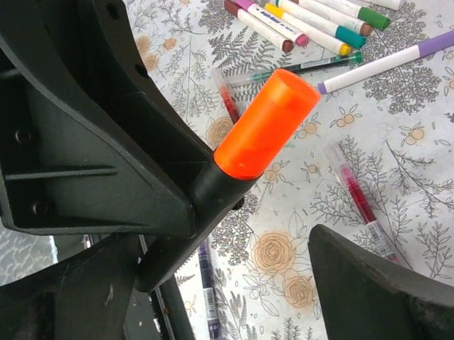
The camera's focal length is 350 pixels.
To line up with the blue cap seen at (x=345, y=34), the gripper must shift right.
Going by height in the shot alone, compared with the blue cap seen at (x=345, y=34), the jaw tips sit lower.
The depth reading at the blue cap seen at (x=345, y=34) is 34.1 cm.
